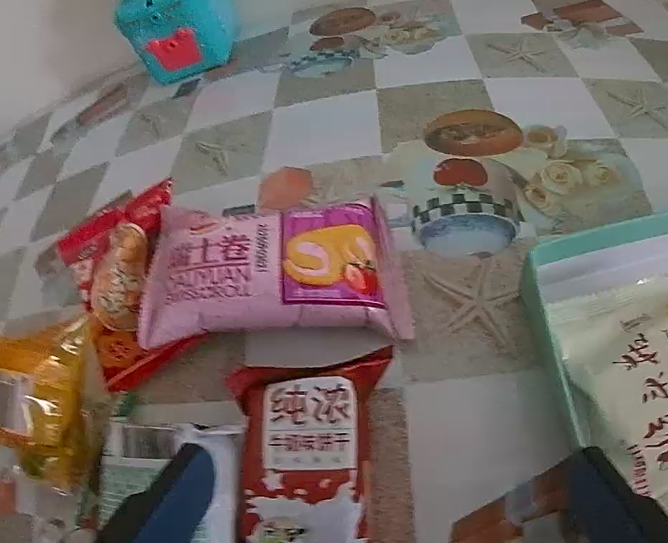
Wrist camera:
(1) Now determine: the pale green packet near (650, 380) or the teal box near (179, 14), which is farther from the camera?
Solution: The teal box
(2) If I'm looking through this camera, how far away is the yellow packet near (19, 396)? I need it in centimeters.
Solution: 13.6 cm
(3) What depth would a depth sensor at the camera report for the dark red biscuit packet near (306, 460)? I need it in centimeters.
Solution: 13.2 cm
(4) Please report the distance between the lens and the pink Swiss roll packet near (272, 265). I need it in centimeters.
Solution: 15.7 cm
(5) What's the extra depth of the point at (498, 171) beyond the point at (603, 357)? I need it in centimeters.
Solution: 7.4 cm
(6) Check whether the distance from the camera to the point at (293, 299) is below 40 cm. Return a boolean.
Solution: True
